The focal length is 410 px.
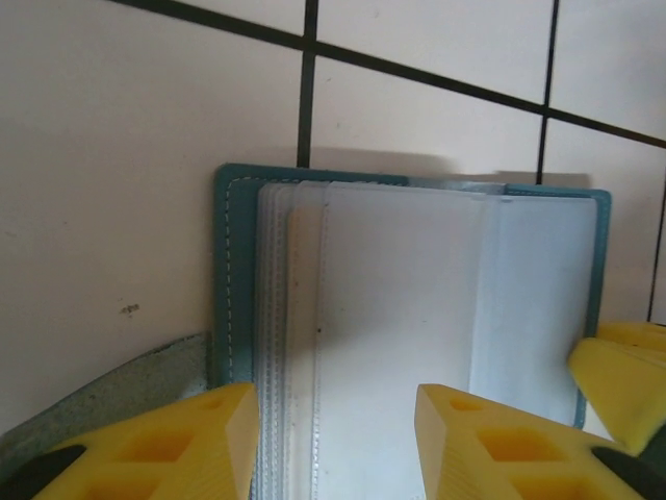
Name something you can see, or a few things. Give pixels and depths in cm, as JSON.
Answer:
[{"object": "card holder", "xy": [416, 313], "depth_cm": 12.0}]

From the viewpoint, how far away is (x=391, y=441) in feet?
0.399

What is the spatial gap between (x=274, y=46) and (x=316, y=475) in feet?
0.373

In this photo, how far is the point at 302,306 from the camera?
4.06 inches

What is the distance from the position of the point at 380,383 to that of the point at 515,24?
0.428ft

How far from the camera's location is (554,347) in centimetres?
16.0

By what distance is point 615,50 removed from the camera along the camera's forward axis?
17.2cm

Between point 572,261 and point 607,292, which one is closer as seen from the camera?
point 572,261

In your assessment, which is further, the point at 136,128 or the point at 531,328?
the point at 531,328

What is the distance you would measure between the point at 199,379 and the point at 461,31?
0.428 ft

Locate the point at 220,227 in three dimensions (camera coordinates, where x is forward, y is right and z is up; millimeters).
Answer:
(98, -26, 6)

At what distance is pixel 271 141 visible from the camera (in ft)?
0.348

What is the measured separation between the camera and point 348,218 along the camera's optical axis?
0.349 ft

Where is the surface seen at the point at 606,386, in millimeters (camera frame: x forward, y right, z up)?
(146, 98, -48)

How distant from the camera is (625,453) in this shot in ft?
0.204

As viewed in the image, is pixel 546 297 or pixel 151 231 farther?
pixel 546 297

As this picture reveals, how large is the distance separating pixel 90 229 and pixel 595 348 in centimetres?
17.3

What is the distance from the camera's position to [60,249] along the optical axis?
87 mm
